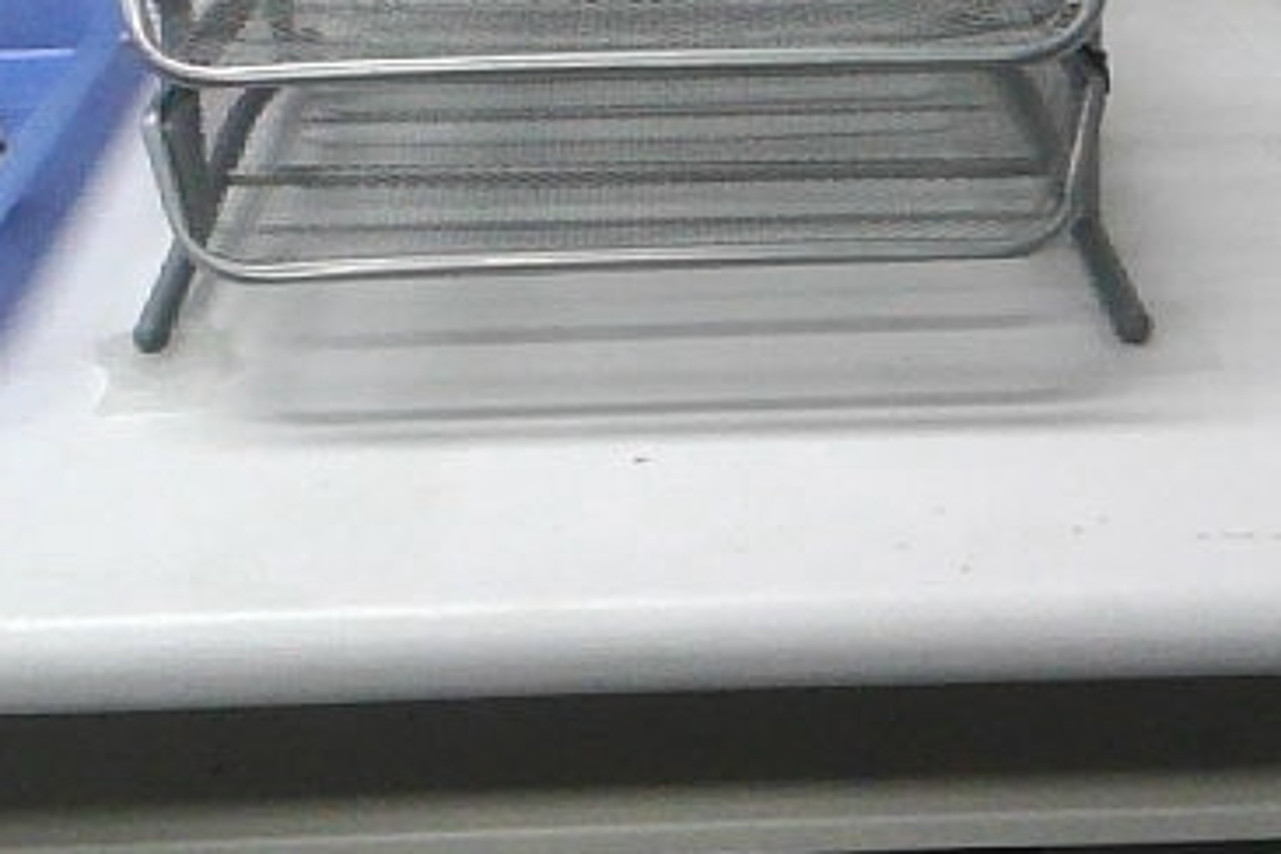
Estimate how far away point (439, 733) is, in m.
0.595
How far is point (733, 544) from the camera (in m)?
0.414
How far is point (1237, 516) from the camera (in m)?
0.420
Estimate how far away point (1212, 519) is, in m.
0.418
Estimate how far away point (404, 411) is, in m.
0.473
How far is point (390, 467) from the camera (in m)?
0.448
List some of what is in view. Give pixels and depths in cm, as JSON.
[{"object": "bottom silver mesh tray", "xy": [229, 190], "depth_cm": 48.9}]
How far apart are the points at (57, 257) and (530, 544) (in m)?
0.235
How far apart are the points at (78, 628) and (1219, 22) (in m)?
0.552
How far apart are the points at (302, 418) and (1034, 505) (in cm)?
19.6
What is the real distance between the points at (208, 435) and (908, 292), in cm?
21.2
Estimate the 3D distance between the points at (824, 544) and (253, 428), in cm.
16.1
